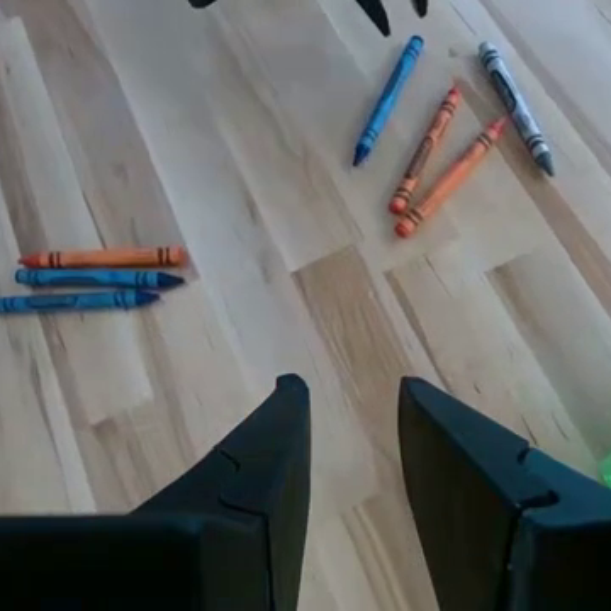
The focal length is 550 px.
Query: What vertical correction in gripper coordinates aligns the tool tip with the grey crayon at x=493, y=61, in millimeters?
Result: 77 up
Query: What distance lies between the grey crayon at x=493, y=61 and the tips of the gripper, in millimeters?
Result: 277
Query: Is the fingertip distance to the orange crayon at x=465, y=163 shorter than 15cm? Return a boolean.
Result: False
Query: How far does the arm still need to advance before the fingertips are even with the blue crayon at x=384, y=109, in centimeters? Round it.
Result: 23
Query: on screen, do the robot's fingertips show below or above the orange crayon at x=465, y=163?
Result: Below
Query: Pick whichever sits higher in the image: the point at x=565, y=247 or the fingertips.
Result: The point at x=565, y=247
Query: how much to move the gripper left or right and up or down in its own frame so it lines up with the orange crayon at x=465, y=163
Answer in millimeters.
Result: 74 right; 24 up
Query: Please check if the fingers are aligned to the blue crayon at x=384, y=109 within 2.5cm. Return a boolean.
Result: False
